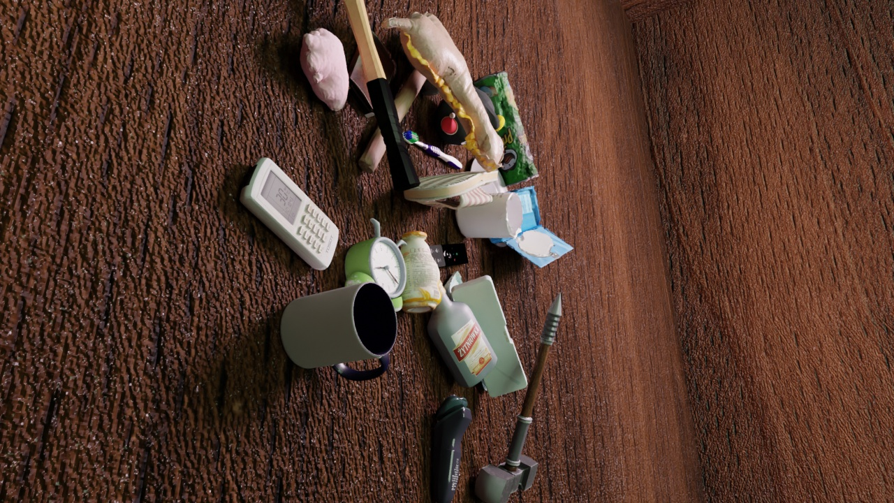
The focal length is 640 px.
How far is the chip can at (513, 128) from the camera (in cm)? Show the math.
Opposite edges: (489, 74), (521, 182)
Real size across the line of sight ≈ 22.6 cm
Size in the image = √((521 − 489)² + (182 − 74)²) = 113 px
Distance from the camera = focal length × real size ÷ size in the image = 640 × 22.6 ÷ 113 = 128.0 cm
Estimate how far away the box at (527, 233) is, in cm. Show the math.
Opposite edges: (496, 194), (539, 267)
Real size across the line of sight ≈ 14.3 cm
Size in the image = √((539 − 496)² + (267 − 194)²) = 85 px
Distance from the camera = focal length × real size ÷ size in the image = 640 × 14.3 ÷ 85 = 107.7 cm
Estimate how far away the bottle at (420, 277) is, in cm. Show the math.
Opposite edges: (419, 230), (421, 313)
Real size across the line of sight ≈ 11.3 cm
Size in the image = √((421 − 419)² + (313 − 230)²) = 83 px
Distance from the camera = focal length × real size ÷ size in the image = 640 × 11.3 ÷ 83 = 87.1 cm
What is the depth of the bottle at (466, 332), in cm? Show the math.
Opposite edges: (441, 290), (488, 372)
Real size across the line of sight ≈ 14.0 cm
Size in the image = √((488 − 441)² + (372 − 290)²) = 95 px
Distance from the camera = focal length × real size ÷ size in the image = 640 × 14.0 ÷ 95 = 94.3 cm
